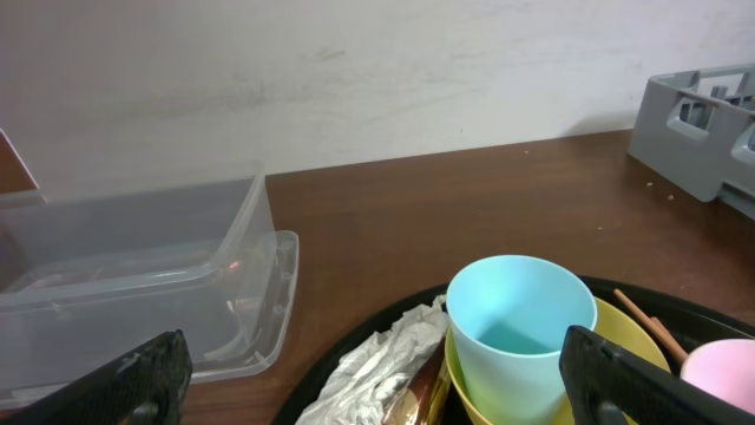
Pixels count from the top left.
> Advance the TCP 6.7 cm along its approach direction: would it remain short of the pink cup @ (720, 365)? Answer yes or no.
No
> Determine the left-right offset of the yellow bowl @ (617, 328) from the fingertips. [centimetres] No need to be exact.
Right by 15 cm
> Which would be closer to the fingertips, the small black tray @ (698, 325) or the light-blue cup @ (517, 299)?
The light-blue cup
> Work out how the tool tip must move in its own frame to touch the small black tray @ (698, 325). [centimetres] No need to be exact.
Right by 23 cm, down by 12 cm, forward by 14 cm
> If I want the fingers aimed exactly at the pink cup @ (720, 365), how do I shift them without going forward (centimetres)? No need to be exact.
Right by 15 cm, down by 6 cm
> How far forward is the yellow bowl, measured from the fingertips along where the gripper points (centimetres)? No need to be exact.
11 cm
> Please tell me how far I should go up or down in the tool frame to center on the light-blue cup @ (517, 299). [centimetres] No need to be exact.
Down by 9 cm
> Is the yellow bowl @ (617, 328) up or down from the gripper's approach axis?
Down
